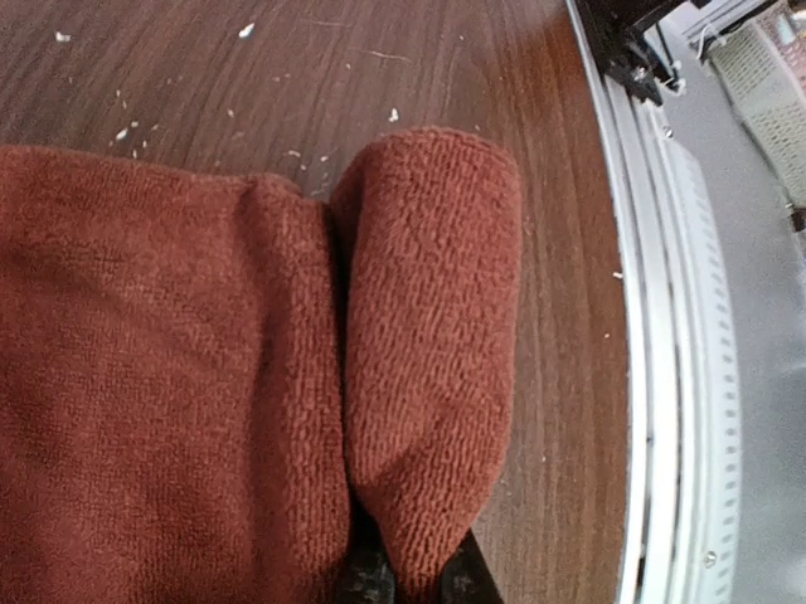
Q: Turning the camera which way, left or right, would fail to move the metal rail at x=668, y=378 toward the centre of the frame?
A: left
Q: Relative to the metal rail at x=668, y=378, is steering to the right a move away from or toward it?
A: toward
